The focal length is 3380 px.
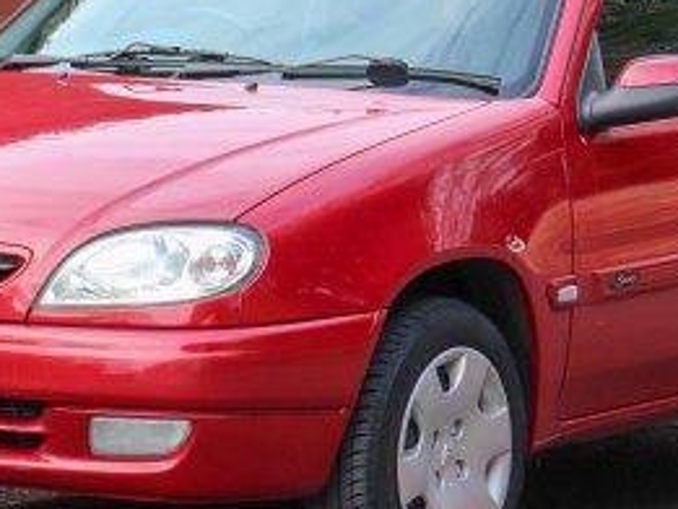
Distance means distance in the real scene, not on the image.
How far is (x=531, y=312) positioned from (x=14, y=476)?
1.30m

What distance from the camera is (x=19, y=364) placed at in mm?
6654

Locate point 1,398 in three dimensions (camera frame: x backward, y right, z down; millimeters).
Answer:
(-6710, -670, 286)

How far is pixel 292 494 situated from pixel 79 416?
0.48 metres

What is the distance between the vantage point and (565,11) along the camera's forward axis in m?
7.74

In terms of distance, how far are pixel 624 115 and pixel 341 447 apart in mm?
1167

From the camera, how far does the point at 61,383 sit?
261 inches

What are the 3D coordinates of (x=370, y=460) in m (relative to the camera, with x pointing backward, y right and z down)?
(-6.87, 0.06, 0.42)

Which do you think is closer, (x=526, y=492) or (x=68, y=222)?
(x=68, y=222)

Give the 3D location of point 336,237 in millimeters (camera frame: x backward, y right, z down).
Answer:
(-6817, -5, -34)

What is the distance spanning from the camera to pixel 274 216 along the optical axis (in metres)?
6.74

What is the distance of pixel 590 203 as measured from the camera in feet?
24.8

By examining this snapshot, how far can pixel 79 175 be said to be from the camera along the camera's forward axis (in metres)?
6.92

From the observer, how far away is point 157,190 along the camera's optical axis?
6.81m

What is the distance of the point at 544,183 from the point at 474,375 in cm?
50

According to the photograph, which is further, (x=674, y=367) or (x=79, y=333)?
(x=674, y=367)

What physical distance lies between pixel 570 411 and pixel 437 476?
656 mm

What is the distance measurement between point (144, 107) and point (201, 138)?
1.20ft

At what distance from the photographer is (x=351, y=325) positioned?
6807mm

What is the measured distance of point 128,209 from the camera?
675cm

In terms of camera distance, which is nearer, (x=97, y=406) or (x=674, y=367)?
(x=97, y=406)
